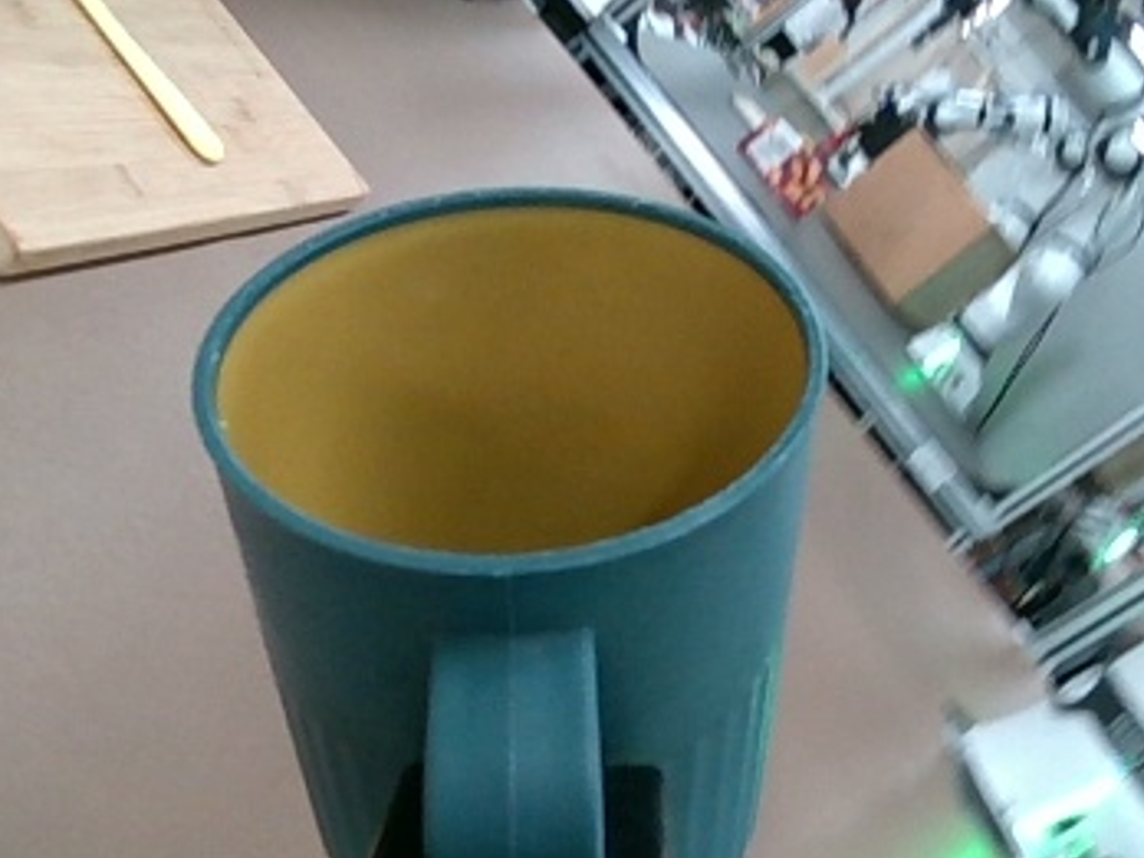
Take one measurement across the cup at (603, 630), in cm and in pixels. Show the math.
Physical size: about 6.8 cm
Opposite edges: (291, 724), (789, 576)
Size in pixels = sqrt((789 - 291)^2 + (724 - 576)^2) = 520 px
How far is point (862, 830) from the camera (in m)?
0.812
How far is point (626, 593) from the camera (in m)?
0.138
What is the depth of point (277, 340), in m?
0.173
